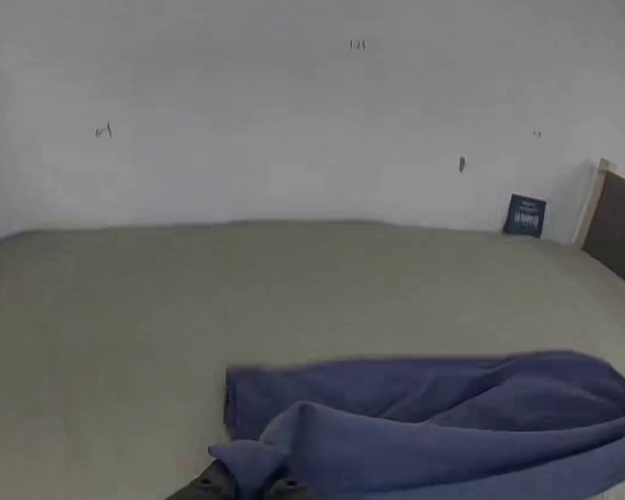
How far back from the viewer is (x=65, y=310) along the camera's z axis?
0.448m

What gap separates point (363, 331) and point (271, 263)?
0.795 ft

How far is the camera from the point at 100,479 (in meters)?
0.223

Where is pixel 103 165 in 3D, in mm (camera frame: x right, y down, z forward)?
(-535, -252, 765)

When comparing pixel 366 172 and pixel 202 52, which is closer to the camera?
pixel 202 52

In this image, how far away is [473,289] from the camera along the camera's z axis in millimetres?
633

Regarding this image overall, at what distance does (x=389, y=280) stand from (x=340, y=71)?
51.8 centimetres

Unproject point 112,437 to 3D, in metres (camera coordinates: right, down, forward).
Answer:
(-0.209, 0.193, 0.269)

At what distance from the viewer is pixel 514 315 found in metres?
0.566

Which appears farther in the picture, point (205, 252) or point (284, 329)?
point (205, 252)

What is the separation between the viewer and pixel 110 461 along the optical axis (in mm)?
242

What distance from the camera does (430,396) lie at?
1.168 feet

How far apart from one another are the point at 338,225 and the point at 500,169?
0.562m

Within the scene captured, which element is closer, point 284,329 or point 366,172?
point 284,329

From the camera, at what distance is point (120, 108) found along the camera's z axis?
71.3 cm

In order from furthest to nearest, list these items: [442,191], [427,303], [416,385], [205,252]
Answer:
[442,191], [205,252], [427,303], [416,385]

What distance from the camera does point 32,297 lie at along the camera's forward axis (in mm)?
472

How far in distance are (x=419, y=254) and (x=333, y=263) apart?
220mm

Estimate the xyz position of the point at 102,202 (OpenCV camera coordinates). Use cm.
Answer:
(-56.7, -15.9, 80.4)

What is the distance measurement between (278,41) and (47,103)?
23.80 inches

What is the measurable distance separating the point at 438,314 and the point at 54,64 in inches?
41.03

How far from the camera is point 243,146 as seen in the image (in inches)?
32.10

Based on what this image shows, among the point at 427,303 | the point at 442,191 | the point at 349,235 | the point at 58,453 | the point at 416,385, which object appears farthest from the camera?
the point at 442,191
